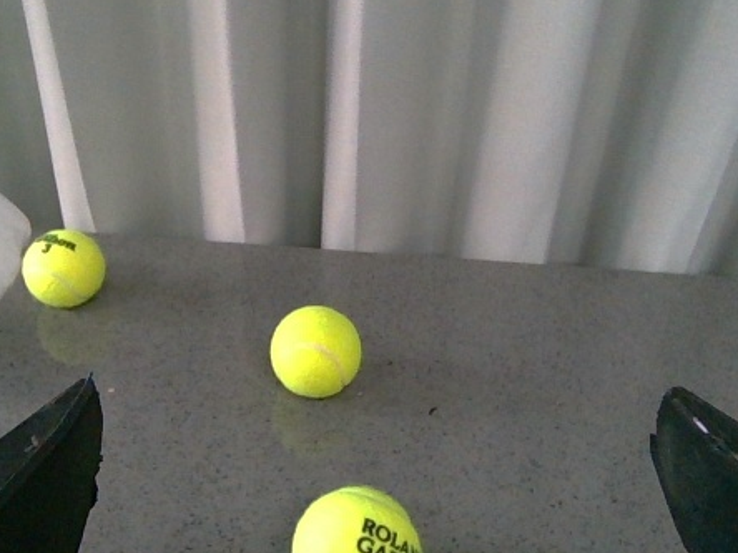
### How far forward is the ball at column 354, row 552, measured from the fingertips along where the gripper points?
12.2 centimeters.

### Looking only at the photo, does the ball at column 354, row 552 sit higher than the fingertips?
No.

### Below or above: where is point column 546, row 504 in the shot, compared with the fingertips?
Below.

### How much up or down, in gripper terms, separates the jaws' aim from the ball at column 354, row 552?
20.7 centimeters down.

